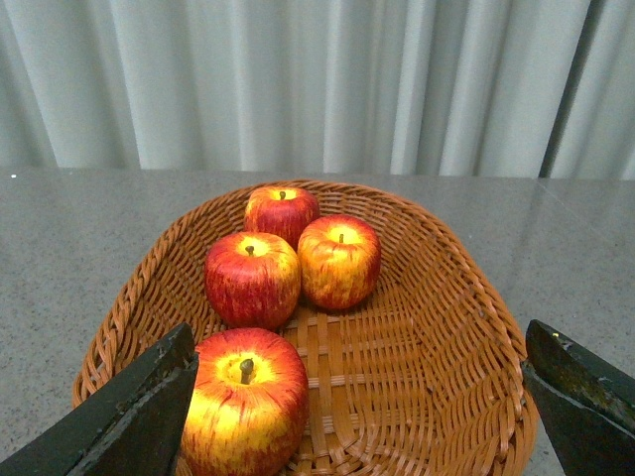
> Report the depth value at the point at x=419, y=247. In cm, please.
33.9 cm.
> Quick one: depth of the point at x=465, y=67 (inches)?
22.1 in.
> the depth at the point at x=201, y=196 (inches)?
21.6 in.
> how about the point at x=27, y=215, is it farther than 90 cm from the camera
No.
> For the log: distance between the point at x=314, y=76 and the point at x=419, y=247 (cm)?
37.1 cm.
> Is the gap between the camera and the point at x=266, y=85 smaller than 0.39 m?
No.
